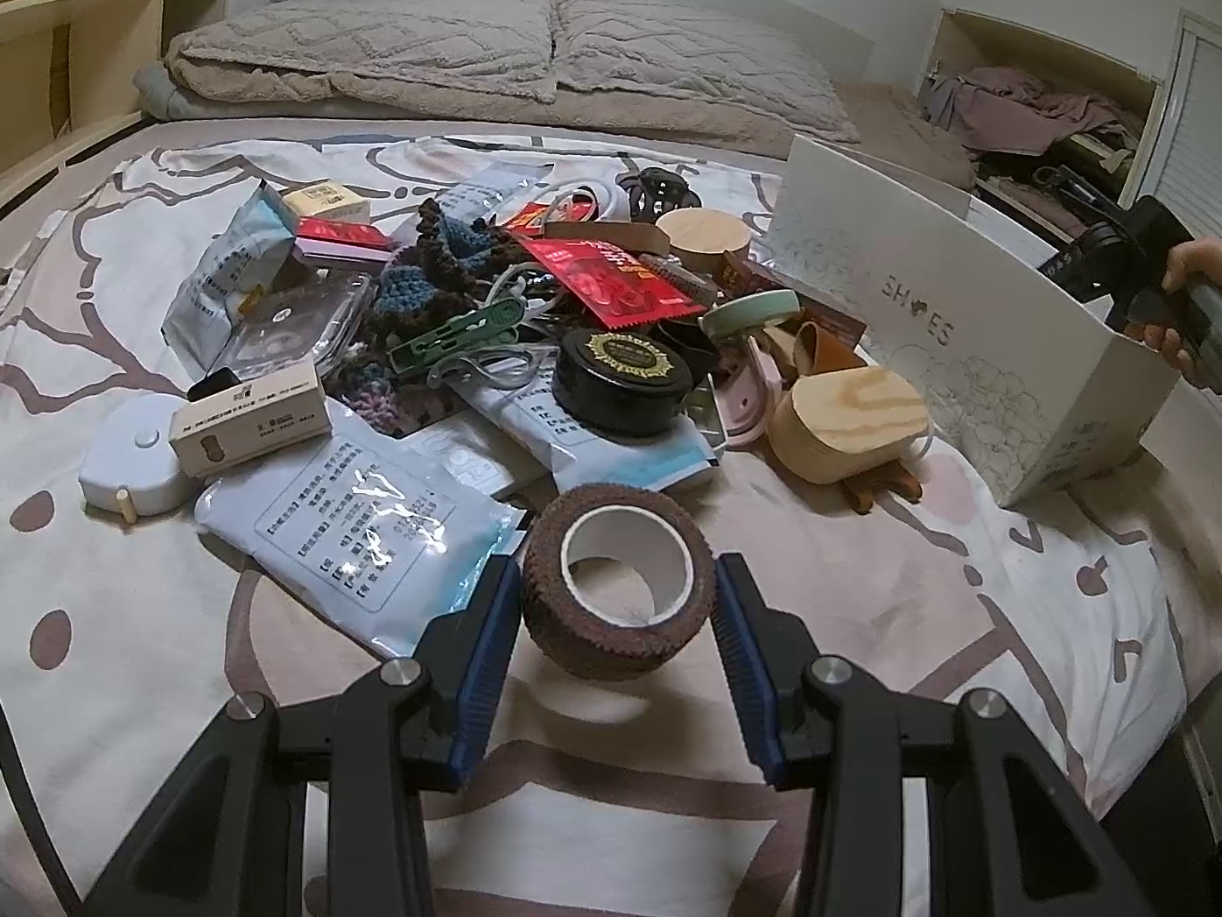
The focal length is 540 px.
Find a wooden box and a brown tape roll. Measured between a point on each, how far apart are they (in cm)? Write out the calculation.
Wooden box: pixel (853, 419), depth ≈ 21.3 cm
Brown tape roll: pixel (607, 644), depth ≈ 9.8 cm
Gap across the image ≈ 11.3 cm
Depth gap = 21.3 - 9.8 = 11.5 cm
Distance = √(gap across the image² + depth gap²) = √(11.3² + 11.5²) = 16.1 cm
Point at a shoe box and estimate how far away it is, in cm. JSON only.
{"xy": [949, 323], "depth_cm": 26.2}
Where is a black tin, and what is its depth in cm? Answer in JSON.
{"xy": [625, 376], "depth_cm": 17.5}
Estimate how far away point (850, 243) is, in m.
0.33
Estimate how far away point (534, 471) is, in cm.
18.9
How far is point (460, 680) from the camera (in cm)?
7.6
